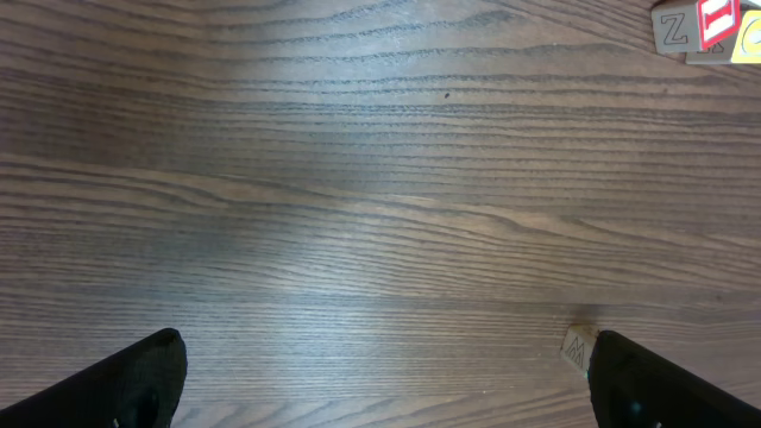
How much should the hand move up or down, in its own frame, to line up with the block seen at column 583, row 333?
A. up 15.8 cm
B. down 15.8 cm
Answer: B. down 15.8 cm
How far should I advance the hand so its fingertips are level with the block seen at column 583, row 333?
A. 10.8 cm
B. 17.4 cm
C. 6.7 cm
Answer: B. 17.4 cm
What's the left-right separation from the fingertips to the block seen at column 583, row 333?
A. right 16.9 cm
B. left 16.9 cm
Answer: A. right 16.9 cm
